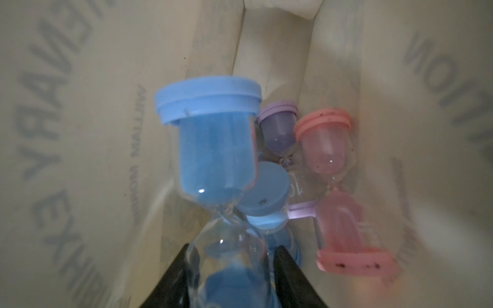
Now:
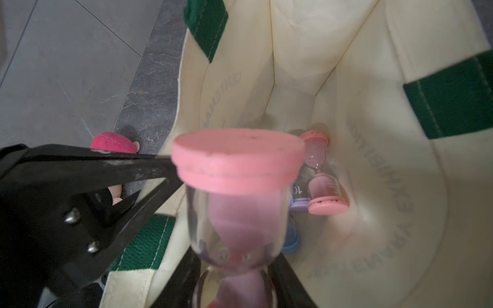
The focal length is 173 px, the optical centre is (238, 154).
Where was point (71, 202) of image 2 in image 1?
moved
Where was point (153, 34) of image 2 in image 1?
out of view
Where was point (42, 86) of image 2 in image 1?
out of view
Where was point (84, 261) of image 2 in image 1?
moved
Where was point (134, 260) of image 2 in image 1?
moved
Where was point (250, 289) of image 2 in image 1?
moved
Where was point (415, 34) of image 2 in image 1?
out of view
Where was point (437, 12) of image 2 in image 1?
out of view
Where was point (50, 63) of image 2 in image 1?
out of view
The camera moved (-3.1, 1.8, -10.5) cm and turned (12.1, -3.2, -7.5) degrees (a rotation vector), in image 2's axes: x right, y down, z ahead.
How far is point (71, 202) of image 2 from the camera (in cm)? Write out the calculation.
In image 1: it moved, so can't triangulate
Depth by eye ≈ 8.4 cm
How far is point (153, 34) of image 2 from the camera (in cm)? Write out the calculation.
In image 1: out of view, so can't triangulate
Depth by eye ≈ 46.7 cm
